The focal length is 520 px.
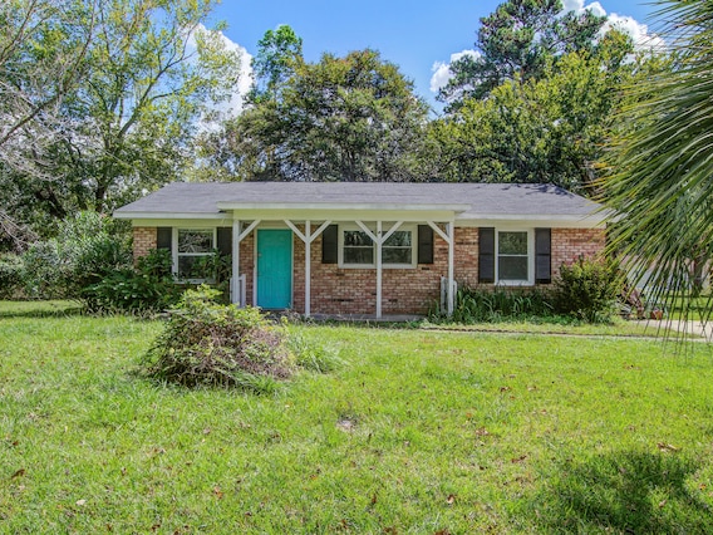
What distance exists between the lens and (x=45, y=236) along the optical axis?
2133 centimetres

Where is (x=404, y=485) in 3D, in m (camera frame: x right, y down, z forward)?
(0.33, 1.48, 3.53)

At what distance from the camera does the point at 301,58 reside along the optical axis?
88.8 ft

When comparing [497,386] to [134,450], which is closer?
[134,450]

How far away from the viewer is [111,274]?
12.2 m

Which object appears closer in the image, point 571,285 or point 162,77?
point 571,285

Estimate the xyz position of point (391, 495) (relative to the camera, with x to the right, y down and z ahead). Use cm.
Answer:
(22, 149, 339)

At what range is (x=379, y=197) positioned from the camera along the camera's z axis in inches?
516

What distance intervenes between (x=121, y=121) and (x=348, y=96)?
10515mm

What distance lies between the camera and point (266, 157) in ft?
87.1

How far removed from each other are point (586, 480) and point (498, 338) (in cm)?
586

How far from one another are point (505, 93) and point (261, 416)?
21124 millimetres

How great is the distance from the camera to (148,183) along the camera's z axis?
22.9 m

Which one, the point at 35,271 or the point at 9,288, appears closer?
the point at 35,271

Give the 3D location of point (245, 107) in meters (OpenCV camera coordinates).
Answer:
(-6.31, -9.08, 29.31)

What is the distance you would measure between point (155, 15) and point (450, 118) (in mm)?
14358

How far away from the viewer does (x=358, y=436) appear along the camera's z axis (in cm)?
437

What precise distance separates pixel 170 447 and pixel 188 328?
2.01 m

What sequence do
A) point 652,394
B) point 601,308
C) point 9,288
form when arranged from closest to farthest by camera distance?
point 652,394
point 601,308
point 9,288

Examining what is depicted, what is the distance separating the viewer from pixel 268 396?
5391mm

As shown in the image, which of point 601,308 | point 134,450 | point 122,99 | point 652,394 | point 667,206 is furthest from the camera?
point 122,99

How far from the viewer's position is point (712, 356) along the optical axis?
329 inches

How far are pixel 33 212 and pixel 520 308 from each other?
19879mm
